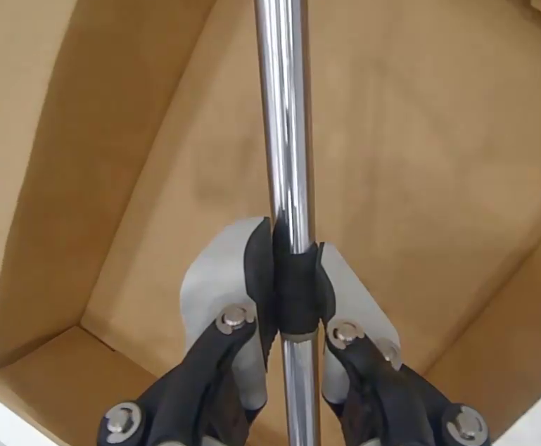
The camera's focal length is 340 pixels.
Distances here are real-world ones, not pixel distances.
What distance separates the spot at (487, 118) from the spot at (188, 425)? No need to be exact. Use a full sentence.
The spot at (487, 118) and the spot at (188, 425) sit about 176 mm from each other.
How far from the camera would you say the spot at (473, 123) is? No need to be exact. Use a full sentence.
The distance from the camera to the spot at (473, 123) comes out to 160 mm.
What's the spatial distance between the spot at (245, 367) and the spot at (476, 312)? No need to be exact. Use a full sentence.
In the real scene, the spot at (245, 367) and the spot at (476, 312) are separated by 145 mm, point to point.
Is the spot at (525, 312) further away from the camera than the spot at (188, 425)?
yes
